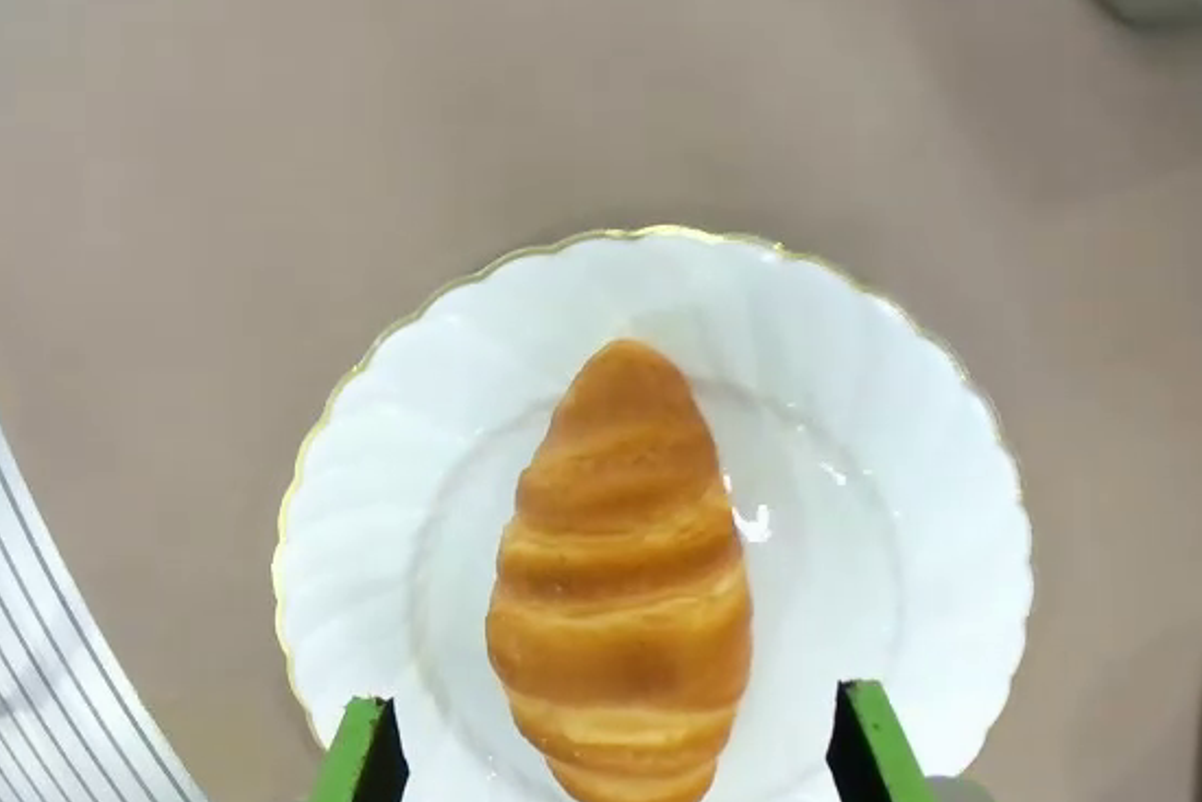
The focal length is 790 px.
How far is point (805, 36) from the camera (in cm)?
17.9
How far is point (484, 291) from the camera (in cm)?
19.3
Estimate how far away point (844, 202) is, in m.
0.192
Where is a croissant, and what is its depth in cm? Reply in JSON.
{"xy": [619, 586], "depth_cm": 18.1}
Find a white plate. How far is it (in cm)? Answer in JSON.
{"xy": [903, 521], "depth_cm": 20.9}
